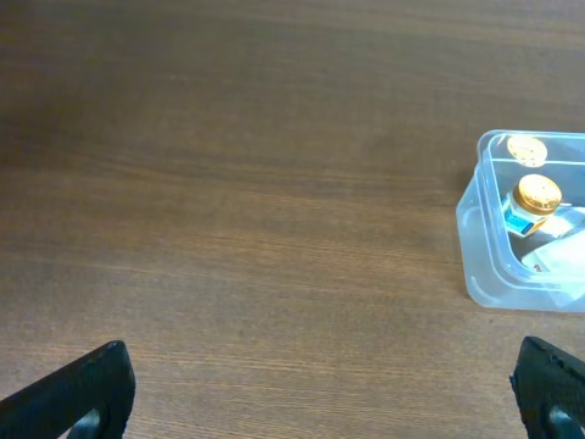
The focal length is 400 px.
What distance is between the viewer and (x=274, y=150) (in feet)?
1.432

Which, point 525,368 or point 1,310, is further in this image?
point 1,310

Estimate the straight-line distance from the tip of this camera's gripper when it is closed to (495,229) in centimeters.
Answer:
23.4

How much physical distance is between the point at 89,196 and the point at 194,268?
5.44 inches

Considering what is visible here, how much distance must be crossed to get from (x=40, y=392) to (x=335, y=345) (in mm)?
284

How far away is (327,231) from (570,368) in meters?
0.316

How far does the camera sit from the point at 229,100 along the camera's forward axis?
1.560 ft

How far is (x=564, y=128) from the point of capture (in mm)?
443

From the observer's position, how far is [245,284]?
0.363 metres

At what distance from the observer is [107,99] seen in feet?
1.575

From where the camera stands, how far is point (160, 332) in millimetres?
345

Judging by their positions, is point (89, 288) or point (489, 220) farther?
point (89, 288)

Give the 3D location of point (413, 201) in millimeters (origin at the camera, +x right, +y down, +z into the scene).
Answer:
(126, -18, 399)

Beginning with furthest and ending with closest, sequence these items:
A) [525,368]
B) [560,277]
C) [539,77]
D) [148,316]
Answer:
[539,77] → [148,316] → [560,277] → [525,368]

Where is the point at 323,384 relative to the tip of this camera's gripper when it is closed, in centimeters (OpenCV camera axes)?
(1.8, 10.0, 22.4)

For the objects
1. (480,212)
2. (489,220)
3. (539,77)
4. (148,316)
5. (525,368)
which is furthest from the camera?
(539,77)

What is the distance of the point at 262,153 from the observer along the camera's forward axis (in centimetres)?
43.5

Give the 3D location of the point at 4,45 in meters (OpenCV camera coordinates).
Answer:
(-0.360, -0.219, 0.529)

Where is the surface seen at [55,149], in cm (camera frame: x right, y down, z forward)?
(-25.2, -7.5, 44.5)

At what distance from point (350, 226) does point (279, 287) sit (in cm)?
9.2

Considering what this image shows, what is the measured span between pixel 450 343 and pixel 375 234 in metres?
0.119

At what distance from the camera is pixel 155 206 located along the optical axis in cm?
40.6

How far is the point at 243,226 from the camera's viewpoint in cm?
39.2

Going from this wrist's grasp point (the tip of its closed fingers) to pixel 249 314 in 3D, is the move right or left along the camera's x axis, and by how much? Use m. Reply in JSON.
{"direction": "left", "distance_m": 0.045}

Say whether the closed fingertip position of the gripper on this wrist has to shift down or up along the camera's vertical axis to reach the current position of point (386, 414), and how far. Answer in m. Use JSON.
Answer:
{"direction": "down", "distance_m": 0.120}

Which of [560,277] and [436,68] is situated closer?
[560,277]

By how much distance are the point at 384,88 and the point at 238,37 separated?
0.680ft
